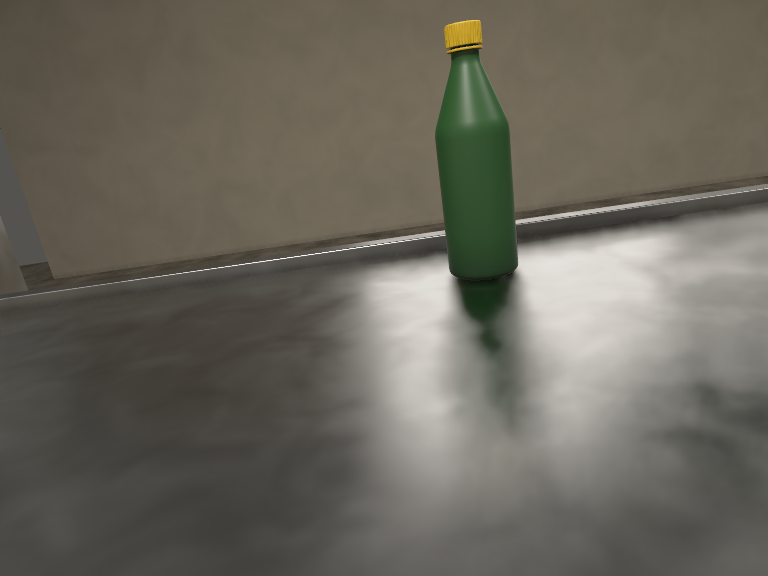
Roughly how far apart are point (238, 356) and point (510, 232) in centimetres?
23.6

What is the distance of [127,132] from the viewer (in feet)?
15.04

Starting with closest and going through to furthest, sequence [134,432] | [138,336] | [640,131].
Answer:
[134,432] < [138,336] < [640,131]

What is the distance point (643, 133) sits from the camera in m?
4.68

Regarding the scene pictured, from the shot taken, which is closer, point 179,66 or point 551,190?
point 179,66

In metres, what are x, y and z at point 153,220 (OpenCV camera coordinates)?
(-2.093, -0.613, 4.829)

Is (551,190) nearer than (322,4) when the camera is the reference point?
No

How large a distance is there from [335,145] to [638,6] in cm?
274.3

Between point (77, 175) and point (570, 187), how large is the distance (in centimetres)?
439.4

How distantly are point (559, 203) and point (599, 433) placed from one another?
4.94 metres

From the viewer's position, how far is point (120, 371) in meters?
0.37

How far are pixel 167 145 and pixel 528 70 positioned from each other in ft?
10.39

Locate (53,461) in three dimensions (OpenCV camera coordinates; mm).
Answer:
(-170, 89, 274)

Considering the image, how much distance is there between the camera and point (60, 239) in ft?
15.96

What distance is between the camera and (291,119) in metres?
4.58

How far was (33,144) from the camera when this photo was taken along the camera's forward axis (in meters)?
4.60

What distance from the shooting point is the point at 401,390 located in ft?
0.96

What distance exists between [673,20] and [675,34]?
111 mm

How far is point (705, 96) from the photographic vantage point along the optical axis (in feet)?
15.07

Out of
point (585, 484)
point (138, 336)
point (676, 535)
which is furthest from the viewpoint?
point (138, 336)

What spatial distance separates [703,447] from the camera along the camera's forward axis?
21.4 cm

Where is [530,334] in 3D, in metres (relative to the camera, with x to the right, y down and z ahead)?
(0.093, 0.029, 0.336)

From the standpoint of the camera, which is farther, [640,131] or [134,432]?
[640,131]
